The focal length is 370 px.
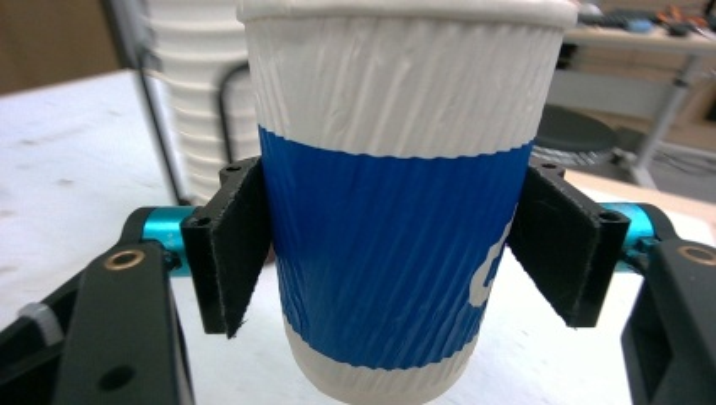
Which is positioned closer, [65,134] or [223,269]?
[223,269]

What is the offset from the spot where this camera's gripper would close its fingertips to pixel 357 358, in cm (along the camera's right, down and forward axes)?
(-0.9, 3.0, -2.8)

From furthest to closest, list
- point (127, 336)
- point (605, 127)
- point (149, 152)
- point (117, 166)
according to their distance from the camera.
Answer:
point (605, 127)
point (149, 152)
point (117, 166)
point (127, 336)

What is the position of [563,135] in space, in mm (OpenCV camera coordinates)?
(547, -176, 975)

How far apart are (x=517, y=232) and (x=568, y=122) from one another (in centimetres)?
113.7

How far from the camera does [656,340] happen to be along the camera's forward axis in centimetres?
6.4

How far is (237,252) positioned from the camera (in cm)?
7.7

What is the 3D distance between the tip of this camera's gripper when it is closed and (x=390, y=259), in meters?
0.042

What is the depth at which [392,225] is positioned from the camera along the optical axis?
0.220 ft

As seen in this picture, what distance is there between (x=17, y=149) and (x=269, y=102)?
1.479 feet

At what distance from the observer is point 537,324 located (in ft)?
0.682

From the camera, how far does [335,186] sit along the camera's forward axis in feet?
0.217

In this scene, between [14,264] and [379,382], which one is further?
[14,264]

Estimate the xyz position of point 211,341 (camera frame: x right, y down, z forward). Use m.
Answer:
(-0.078, 0.074, 0.194)

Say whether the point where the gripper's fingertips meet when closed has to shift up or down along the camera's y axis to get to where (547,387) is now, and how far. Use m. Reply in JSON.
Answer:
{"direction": "down", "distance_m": 0.084}

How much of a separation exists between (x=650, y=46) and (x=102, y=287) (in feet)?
4.590

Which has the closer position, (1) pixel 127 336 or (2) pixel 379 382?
(1) pixel 127 336

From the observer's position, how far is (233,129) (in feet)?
0.637

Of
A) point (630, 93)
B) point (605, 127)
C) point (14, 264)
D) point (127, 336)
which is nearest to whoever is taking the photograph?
point (127, 336)

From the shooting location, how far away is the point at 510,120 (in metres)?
0.064

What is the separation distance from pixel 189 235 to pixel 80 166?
1.202 ft

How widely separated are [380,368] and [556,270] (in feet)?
0.151

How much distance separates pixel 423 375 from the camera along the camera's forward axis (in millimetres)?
88

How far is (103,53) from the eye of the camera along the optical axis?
5.623 ft

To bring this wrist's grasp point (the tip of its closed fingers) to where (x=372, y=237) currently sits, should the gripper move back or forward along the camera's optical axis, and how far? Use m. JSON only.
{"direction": "back", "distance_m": 0.044}

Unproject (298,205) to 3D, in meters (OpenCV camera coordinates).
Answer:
(-0.012, 0.001, 0.073)

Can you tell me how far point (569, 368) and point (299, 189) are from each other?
187 mm
